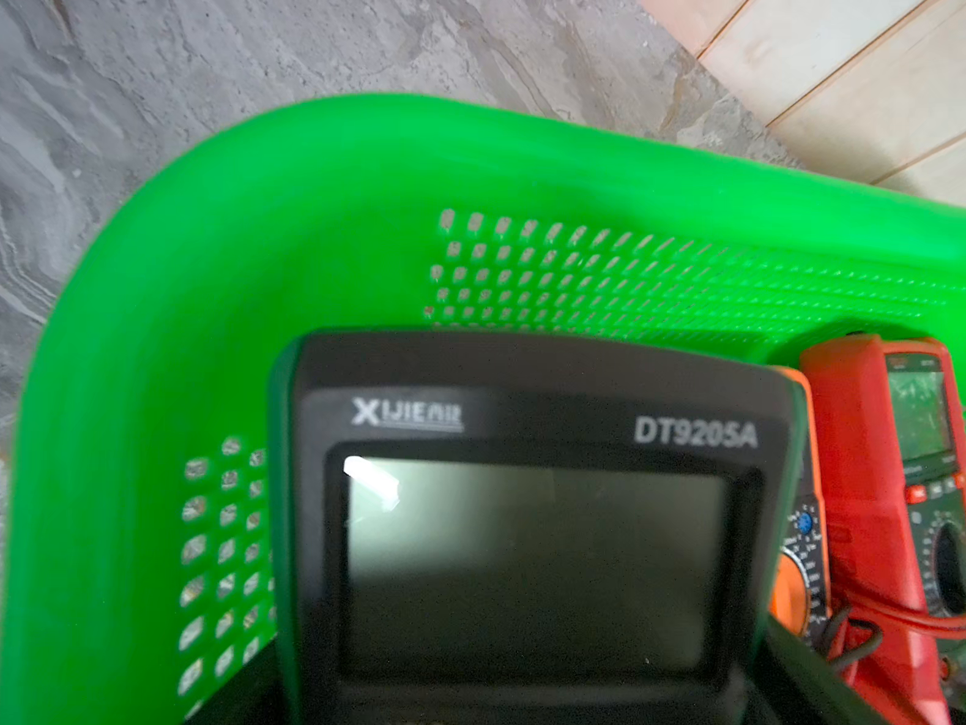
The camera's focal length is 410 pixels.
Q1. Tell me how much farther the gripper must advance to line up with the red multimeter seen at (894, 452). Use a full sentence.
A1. The red multimeter seen at (894, 452) lies ahead of the gripper tips, along the gripper axis, by 8 cm.

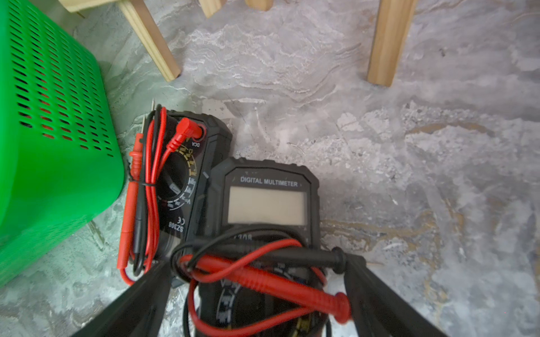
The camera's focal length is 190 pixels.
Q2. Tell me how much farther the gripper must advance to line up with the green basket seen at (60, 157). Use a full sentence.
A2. The green basket seen at (60, 157) lies ahead of the gripper tips, along the gripper axis, by 7 cm.

